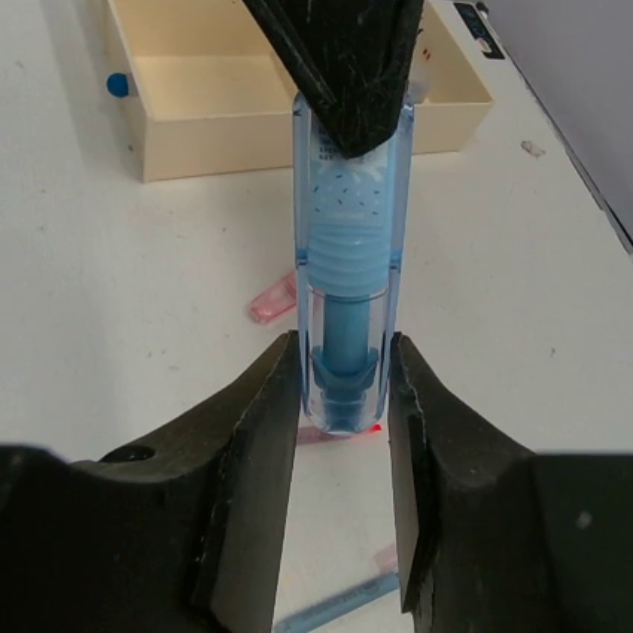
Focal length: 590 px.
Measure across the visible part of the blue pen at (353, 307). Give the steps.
Real span ≈ 6.7 cm
Opposite edges: (353, 158), (353, 432)
Apparent span = 432 - 158 = 274 px
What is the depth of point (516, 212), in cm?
61.4
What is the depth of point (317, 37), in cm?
11.0
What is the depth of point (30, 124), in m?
0.46
